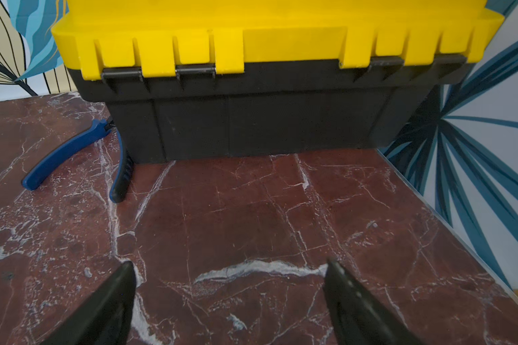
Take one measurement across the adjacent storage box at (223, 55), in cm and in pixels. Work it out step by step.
Real size ≈ 33.2 cm
Edges: (62, 58), (483, 51)
Size in pixels = √((483 − 62)² + (58 − 51)²) = 421 px
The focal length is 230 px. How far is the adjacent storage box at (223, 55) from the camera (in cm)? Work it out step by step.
Distance = focal length × real size / size in pixels = 230 × 33.2 / 421 = 18.1 cm
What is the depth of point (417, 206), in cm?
24.4
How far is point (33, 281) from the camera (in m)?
0.195
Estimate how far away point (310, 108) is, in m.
0.232
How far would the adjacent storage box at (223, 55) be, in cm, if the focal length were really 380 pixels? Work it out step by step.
Distance = focal length × real size / size in pixels = 380 × 33.2 / 421 = 30.0 cm
